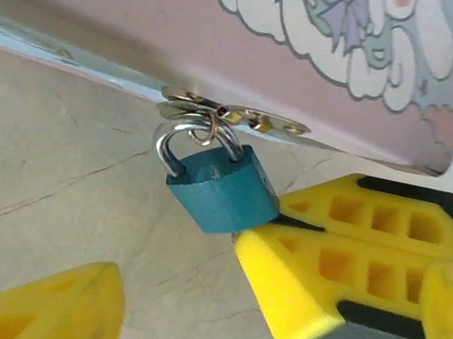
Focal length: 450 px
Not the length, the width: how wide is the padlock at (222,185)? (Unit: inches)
It's about 1.0 inches across.

